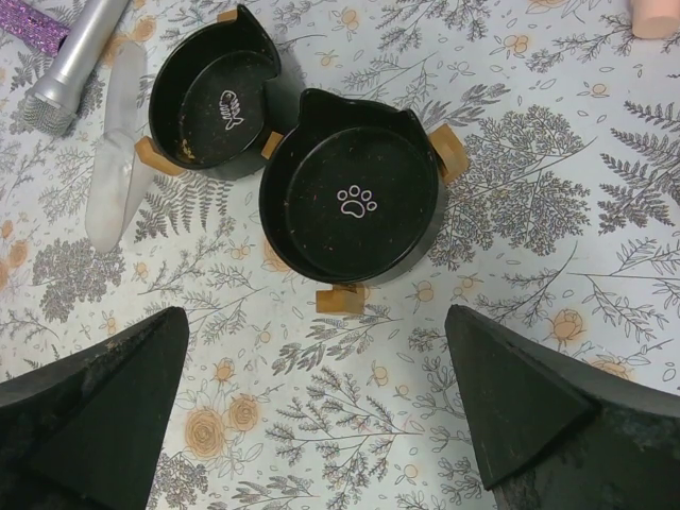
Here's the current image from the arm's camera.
- Quick one: depth of the surface at <514, 295>, in centimetres?
- 31.6 centimeters
- For my depth test, please say which of the surface at <656, 171> and the surface at <14, 60> is the farther object.
- the surface at <14, 60>
- Judge whether the surface at <441, 61> lies more than 26 centimeters away from the camera. Return a boolean.
- true
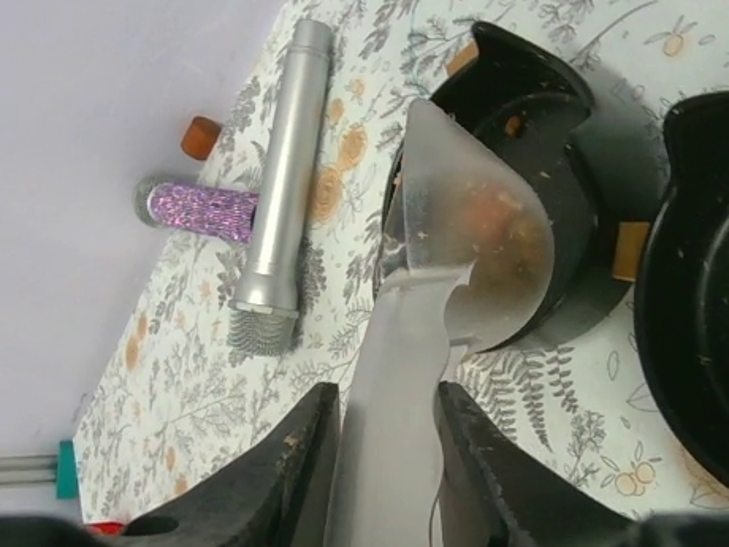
- Quick one: depth of the surface at <181, 535>, in centimetres?
- 7.0 centimeters
- For my depth test, please say which of the surface at <473, 379> and the surface at <495, 216> is the farther object.
- the surface at <473, 379>
- Judge whether the surface at <591, 46> lies more than 80 centimeters away from the camera. Return a boolean.
- false
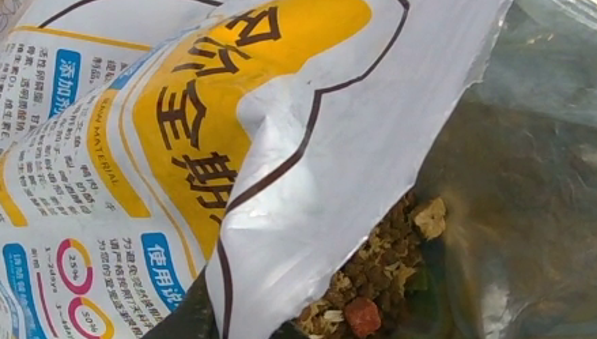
- Quick one: depth of the surface at <472, 63>, in centimetres?
- 11.2 centimeters
- For my depth test, please say which of the surface at <261, 74> and the surface at <365, 144> is the farther object.
- the surface at <261, 74>
- Judge whether the surface at <154, 309> lies more than 40 centimeters away from the camera. Return a boolean.
- false
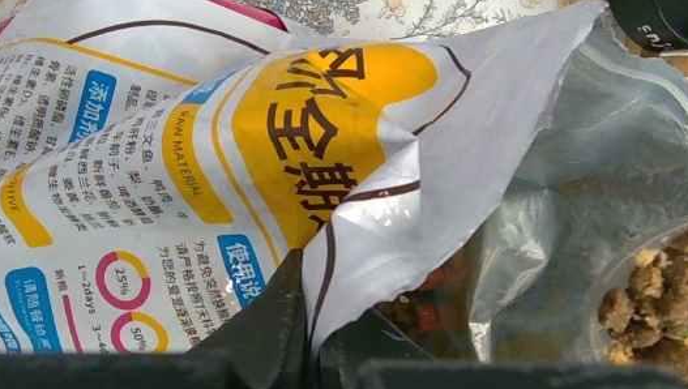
- Quick one: depth of the surface at <1, 93>, in centimetres?
- 18.9 centimeters
- For my depth test, please say which of the surface at <270, 77> and the surface at <78, 247> is the farther object.
- the surface at <78, 247>
- Judge whether the surface at <308, 120> lies more than 6 centimeters away from the camera. Return a boolean.
- true
